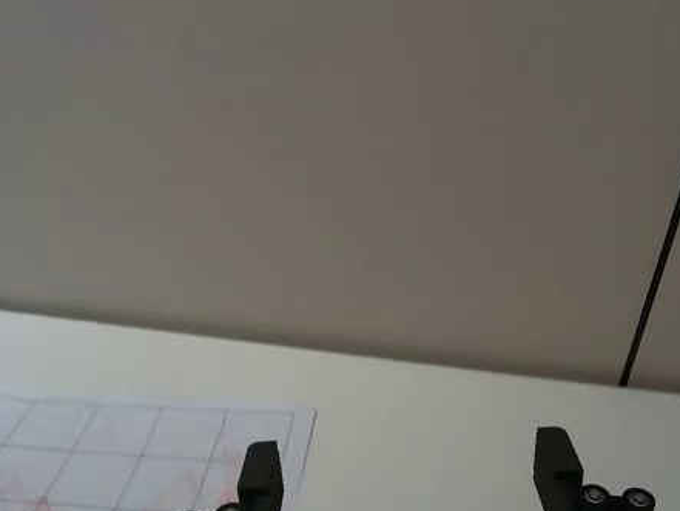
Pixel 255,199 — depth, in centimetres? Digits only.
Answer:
34.4
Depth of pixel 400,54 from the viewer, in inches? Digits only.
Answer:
11.0
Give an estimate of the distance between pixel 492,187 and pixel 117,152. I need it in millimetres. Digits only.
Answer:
204
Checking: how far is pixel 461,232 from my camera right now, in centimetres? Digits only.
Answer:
32.2
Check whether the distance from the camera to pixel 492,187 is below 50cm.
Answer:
yep
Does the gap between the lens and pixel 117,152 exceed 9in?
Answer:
yep
